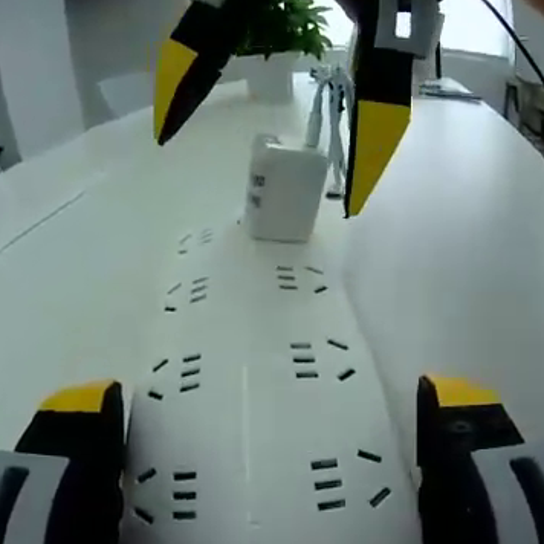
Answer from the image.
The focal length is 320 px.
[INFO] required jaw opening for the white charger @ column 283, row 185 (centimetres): 3.7
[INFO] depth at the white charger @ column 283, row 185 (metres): 0.156
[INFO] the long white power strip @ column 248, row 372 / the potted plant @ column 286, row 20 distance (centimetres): 83.6
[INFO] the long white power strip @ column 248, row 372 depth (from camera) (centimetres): 10.7
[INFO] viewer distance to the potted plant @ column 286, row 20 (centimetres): 69.3
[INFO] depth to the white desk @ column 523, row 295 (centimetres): 14.6
